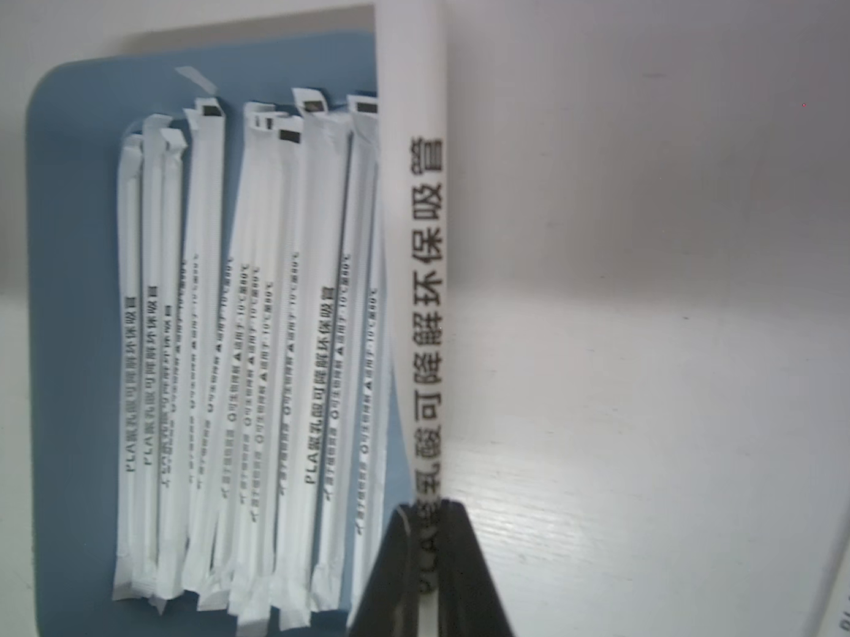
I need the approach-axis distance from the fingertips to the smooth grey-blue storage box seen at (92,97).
Roughly 6.2 inches.
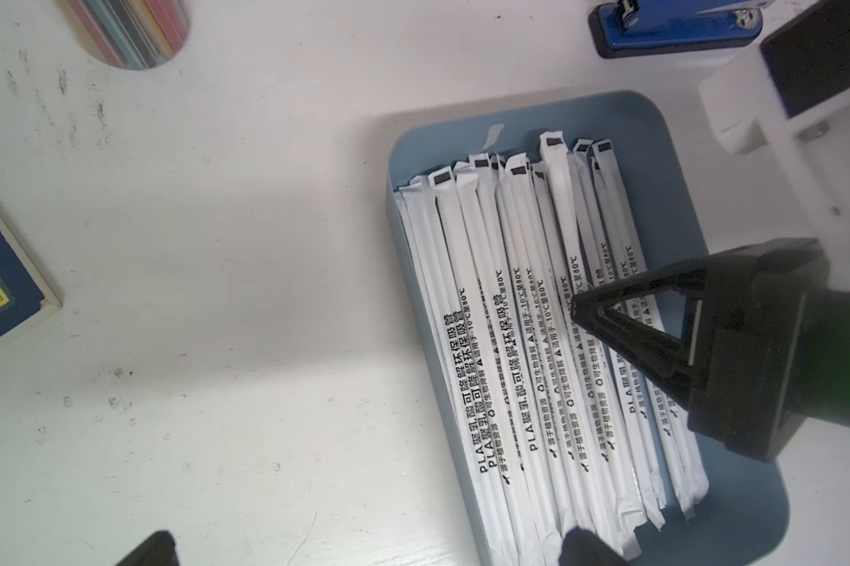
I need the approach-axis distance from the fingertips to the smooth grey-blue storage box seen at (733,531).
Roughly 3.7 inches.
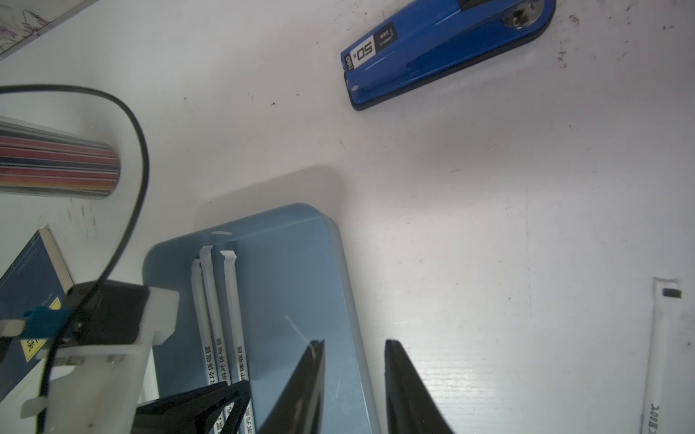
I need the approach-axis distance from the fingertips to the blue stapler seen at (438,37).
Roughly 5.3 inches.
